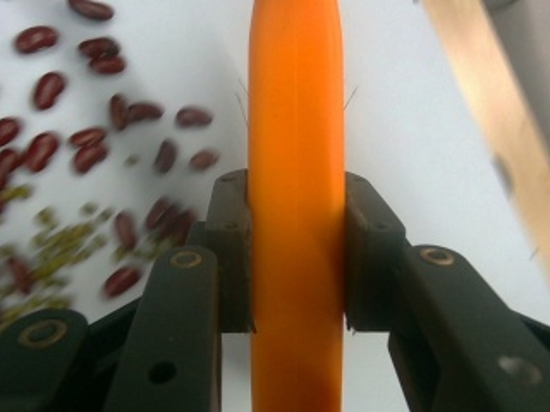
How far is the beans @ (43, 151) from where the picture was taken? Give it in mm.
137 millimetres
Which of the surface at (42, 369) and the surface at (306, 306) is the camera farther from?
the surface at (306, 306)
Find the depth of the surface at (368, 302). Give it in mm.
80 millimetres
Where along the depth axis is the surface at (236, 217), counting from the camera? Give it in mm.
78 millimetres
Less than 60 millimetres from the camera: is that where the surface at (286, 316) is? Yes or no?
no
